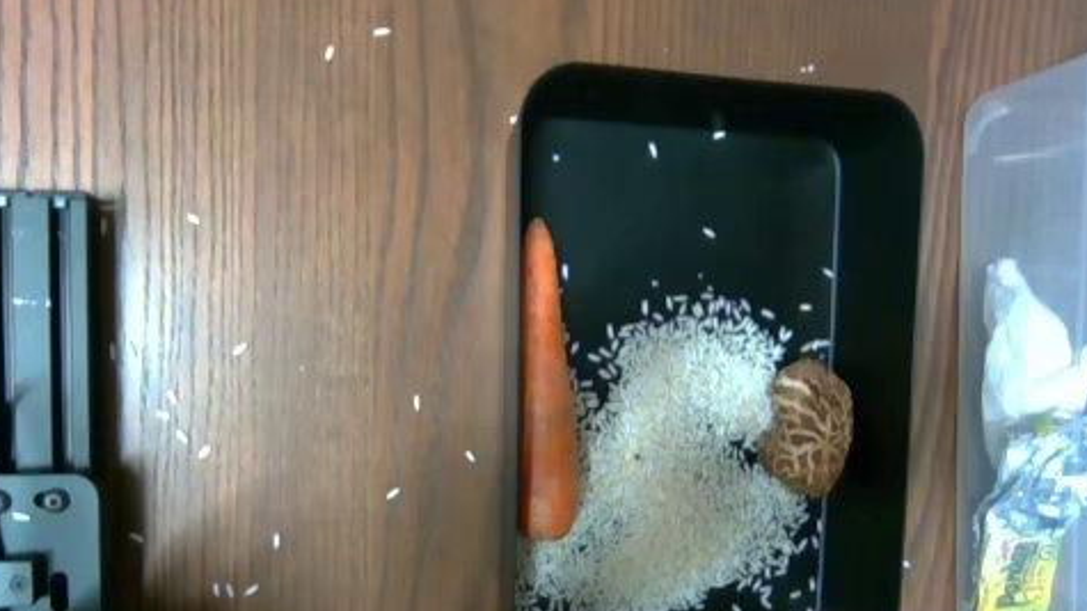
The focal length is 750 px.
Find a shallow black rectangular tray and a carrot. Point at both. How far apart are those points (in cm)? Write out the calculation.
Shallow black rectangular tray: at (799, 184), depth: about 35.1 cm
Carrot: at (550, 435), depth: about 30.9 cm
Gap across the image: about 17.1 cm
Depth gap = 35.1 - 30.9 = 4.2 cm
Straight-line distance = sqrt(gap across the image^2 + depth gap^2) = sqrt(17.1^2 + 4.2^2) = 17.6 cm
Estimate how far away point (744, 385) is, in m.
0.352
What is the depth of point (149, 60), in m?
0.291
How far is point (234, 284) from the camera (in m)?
0.304
